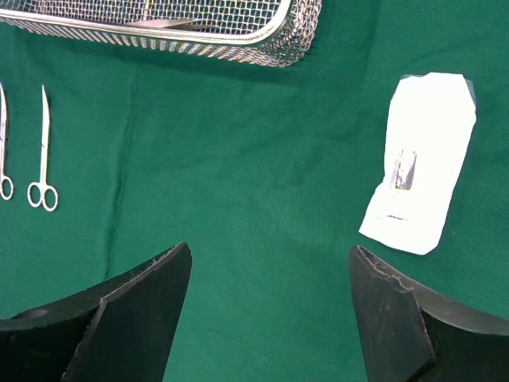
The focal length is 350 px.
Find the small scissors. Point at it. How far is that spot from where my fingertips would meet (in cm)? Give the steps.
Where the fingertips would meet: at (268, 253), depth ≈ 14.9 cm
Small scissors: at (44, 187), depth ≈ 39.1 cm
Ahead = object depth - fingertip depth = 39.1 - 14.9 = 24.2 cm
Right of the fingertips ≈ -26.6 cm
Down from the fingertips ≈ -4.7 cm
Total distance = √(ahead² + right² + down²) = √(24.2² + (-26.6)² + (-4.7)²) = 36.3 cm
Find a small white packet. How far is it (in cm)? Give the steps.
Position in the image: (430, 121)
Opposite edges: (398, 248), (442, 73)
Apparent span = √((442 - 398)² + (248 - 73)²) = 180 px
Actual span ≈ 11.6 cm
Depth = focal length · actual span / apparent span = 350 · 11.6 / 180 = 22.6 cm
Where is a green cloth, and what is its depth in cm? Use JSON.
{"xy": [248, 163], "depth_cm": 28.5}
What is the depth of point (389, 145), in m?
0.237
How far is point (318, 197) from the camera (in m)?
0.263
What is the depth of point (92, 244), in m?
0.365
